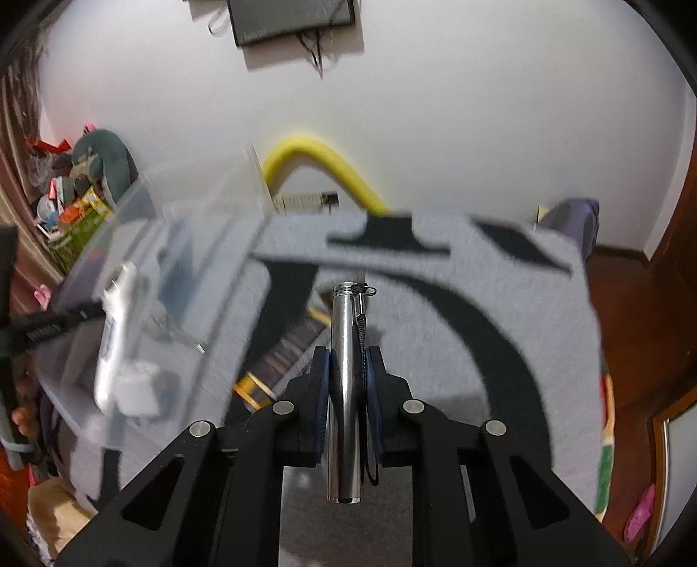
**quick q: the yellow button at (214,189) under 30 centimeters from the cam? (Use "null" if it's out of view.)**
null

**How far is the spot at pixel (191,179) from me, looking through this camera? Round it. Use a full sentence.**
The camera is separated from the spot at pixel (191,179) by 24 centimeters.

**When you look at this picture and think about how far things are from the camera, which would you say is nearer, the spot at pixel (321,225) or the spot at pixel (199,381)? Use a full sentence.**
In the comparison between the spot at pixel (321,225) and the spot at pixel (199,381), the closer to the camera is the spot at pixel (199,381).

**Locate the slim polished-metal cylinder torch with one point. (Use "null" if it's out of view.)**
(345,393)

